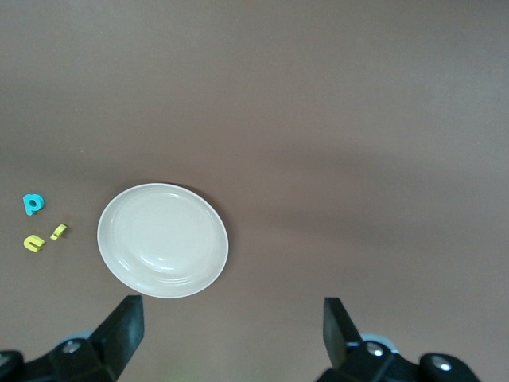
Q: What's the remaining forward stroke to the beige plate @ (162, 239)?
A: Approximately 322 mm.
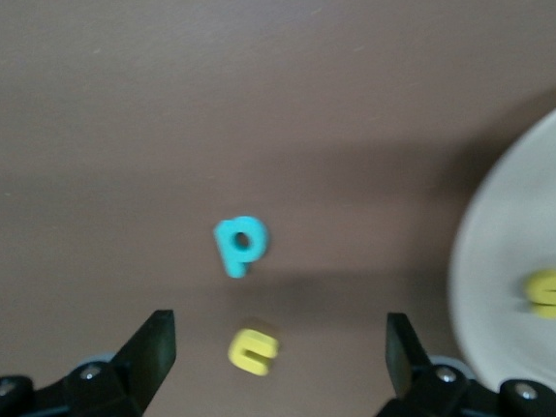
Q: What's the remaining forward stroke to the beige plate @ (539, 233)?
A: Approximately 28 mm.
